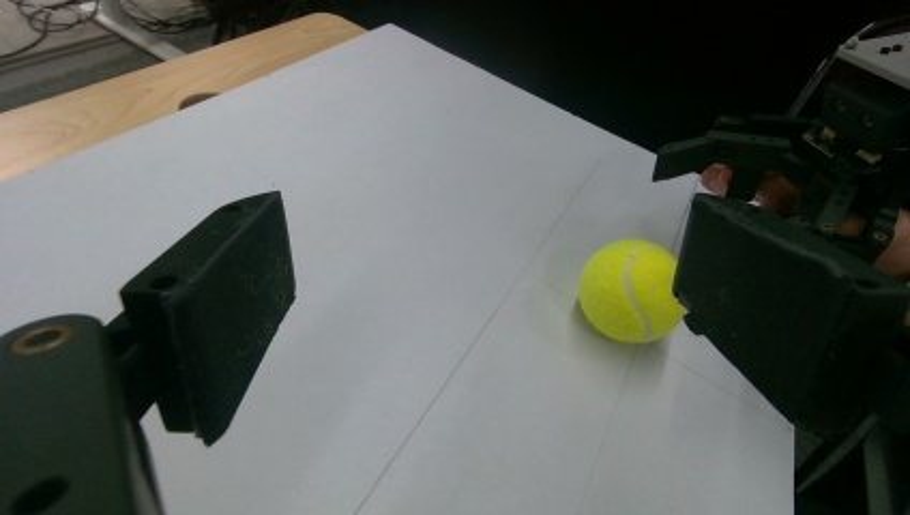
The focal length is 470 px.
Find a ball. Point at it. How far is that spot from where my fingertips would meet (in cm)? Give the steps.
Where the fingertips would meet: pixel (475, 237), depth ≈ 10.8 cm
Ball: pixel (629, 292), depth ≈ 27.3 cm
Forward = object depth - fingertip depth = 27.3 - 10.8 = 16.5 cm
Right of the fingertips ≈ 9.8 cm
Down from the fingertips ≈ 2.5 cm
Total distance = √(forward² + right² + down²) = √(16.5² + 9.8² + 2.5²) = 19.4 cm
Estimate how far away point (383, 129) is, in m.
0.418
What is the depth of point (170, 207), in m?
0.307
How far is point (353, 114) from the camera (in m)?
0.423
